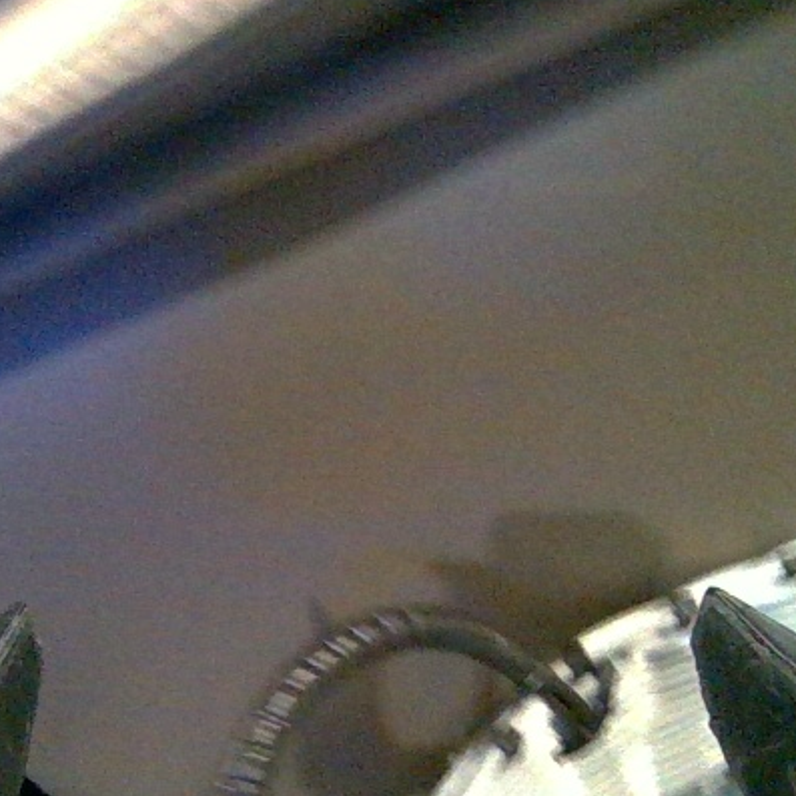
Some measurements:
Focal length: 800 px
The gripper should point straight at the dark handle @ (422, 638). How far must it move in each in-plane direction? Give it in centimetres.

2.8 cm to the right and 8.0 cm down to line up with the dark handle @ (422, 638).

The gripper should point straight at the blurred white-and-grey woven basket @ (642, 768). How far must it move in each in-plane direction? Give it in centimetres.

11.9 cm to the right and 17.1 cm down to line up with the blurred white-and-grey woven basket @ (642, 768).

Tell me how far into the scene the dark handle @ (422, 638) sits, measured from the camera. Give it in centimetres.

Close to 20.8 cm.

camera to the blurred white-and-grey woven basket @ (642, 768) distance pls
Give it in centimetres.

The depth is 27.9 cm.

